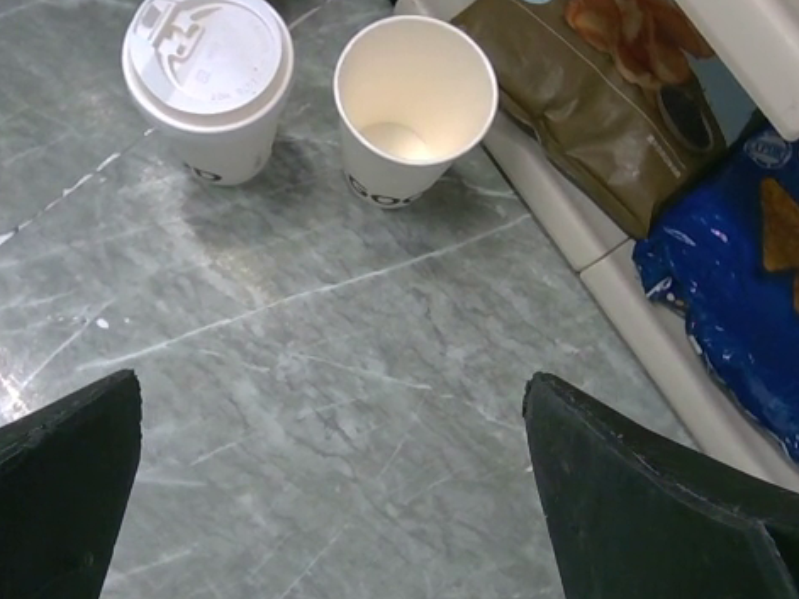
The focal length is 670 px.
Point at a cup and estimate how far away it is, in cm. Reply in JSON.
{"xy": [414, 82], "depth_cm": 41.2}
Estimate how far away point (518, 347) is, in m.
0.450
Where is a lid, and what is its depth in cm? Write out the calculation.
Pixel: (202, 39)
Opposite edges: (139, 79), (274, 11)
Apparent span = sqrt((274 - 139)**2 + (79 - 11)**2) = 151 px
Physical span ~ 8.0 cm
Depth = focal length * physical span / apparent span = 670 * 8.0 / 151 = 35.5 cm
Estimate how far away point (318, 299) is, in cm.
44.2
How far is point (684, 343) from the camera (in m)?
0.432
